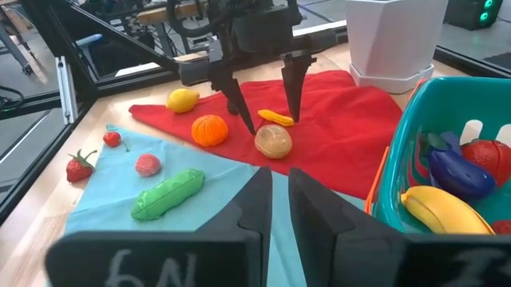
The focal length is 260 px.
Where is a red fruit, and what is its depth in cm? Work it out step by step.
Position in the image: (487, 156)
Endpoints: (481, 166), (502, 142)
Size in the image = sqrt((502 - 481)^2 + (166 - 142)^2) = 32 px
Actual size: about 3.0 cm
Distance from the camera = focal length * actual size / size in the image = 260 * 3.0 / 32 = 24.4 cm
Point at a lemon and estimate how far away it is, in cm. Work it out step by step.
Position in the image: (183, 100)
Endpoints: (169, 96), (195, 105)
Size in the image = sqrt((195 - 169)^2 + (105 - 96)^2) = 28 px
Actual size: about 4.9 cm
Distance from the camera = focal length * actual size / size in the image = 260 * 4.9 / 28 = 45.5 cm
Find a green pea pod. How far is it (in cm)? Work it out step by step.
Position in the image: (168, 194)
Endpoints: (131, 215), (205, 175)
Size in the image = sqrt((205 - 131)^2 + (215 - 175)^2) = 84 px
Actual size: about 9.1 cm
Distance from the camera = focal length * actual size / size in the image = 260 * 9.1 / 84 = 28.2 cm
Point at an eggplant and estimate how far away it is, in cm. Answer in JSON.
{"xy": [461, 173], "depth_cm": 22.9}
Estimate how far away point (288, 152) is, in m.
0.33
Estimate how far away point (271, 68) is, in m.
0.58
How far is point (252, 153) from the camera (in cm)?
35.2
